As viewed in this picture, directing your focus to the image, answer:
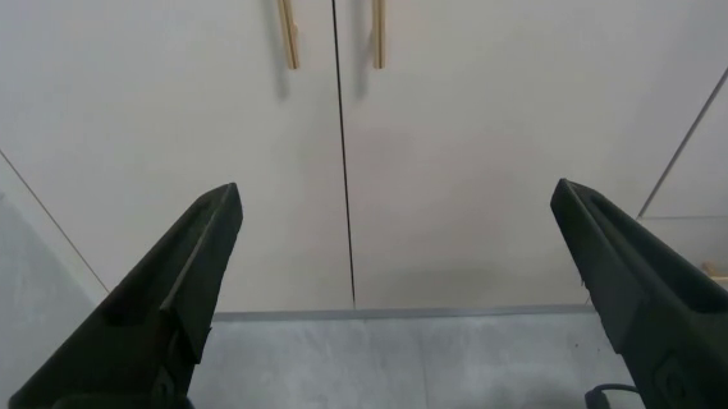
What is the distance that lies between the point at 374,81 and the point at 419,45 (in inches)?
2.12

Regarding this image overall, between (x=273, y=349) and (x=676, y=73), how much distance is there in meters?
0.721

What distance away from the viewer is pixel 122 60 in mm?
396

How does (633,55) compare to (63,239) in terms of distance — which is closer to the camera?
(633,55)

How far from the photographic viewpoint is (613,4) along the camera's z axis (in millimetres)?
375

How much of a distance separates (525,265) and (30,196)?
66.8 centimetres

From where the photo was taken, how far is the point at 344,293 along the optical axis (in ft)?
2.205

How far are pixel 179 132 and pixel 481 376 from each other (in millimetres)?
617

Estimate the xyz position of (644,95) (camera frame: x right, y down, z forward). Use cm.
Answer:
(29.1, -11.4, 44.0)

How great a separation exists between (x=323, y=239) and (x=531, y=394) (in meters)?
0.457

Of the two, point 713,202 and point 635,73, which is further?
point 713,202

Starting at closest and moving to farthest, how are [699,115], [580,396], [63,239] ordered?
1. [699,115]
2. [63,239]
3. [580,396]

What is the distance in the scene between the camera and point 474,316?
797mm

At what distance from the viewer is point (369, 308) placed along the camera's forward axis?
0.717m

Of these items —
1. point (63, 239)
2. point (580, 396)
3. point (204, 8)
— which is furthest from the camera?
point (580, 396)

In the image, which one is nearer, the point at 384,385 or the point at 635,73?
the point at 635,73

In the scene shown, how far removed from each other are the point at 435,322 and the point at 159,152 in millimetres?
551

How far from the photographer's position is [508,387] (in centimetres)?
71.6

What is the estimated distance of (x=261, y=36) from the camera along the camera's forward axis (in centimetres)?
38.4

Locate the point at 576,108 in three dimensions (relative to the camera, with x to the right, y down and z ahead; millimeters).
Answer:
(223, -102, 447)

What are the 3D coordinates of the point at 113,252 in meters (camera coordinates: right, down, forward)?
(-0.351, 0.067, 0.589)

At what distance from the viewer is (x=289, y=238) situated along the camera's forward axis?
575mm

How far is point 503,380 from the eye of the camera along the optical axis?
2.379ft
